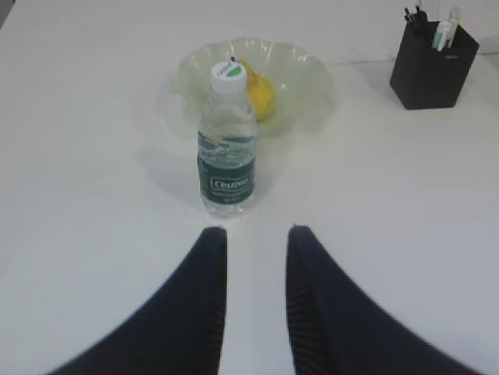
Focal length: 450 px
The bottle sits 29 cm from the gripper's fingertips.
